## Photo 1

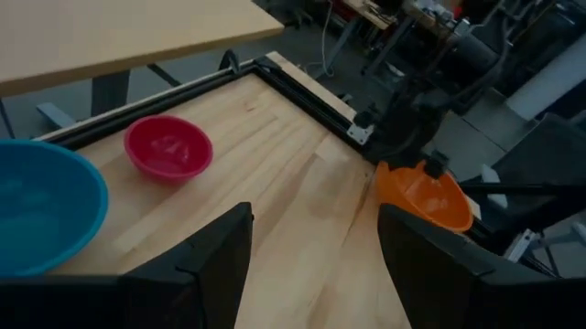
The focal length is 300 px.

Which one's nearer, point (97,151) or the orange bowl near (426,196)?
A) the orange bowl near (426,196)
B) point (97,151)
B)
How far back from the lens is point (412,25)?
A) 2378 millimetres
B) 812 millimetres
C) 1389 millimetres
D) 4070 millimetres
A)
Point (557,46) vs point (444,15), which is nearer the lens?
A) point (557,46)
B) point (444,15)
B)
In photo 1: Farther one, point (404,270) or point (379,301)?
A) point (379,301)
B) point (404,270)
A)
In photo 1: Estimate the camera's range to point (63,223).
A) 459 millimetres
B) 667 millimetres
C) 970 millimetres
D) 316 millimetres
D)
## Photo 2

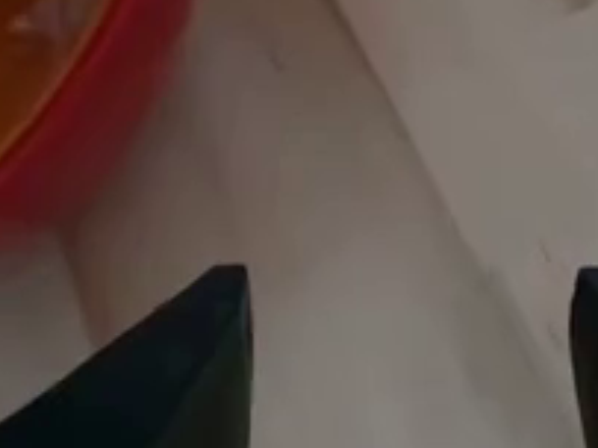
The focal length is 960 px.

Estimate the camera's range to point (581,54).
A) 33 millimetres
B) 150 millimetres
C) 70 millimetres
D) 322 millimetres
D)
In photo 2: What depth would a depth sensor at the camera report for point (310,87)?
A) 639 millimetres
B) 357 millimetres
B)
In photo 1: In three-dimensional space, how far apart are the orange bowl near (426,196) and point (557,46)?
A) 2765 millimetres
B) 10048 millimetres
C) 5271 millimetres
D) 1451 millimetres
C)
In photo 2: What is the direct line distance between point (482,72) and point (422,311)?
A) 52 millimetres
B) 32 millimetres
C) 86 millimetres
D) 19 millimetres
C)
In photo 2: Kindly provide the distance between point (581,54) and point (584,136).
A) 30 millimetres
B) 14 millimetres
A)
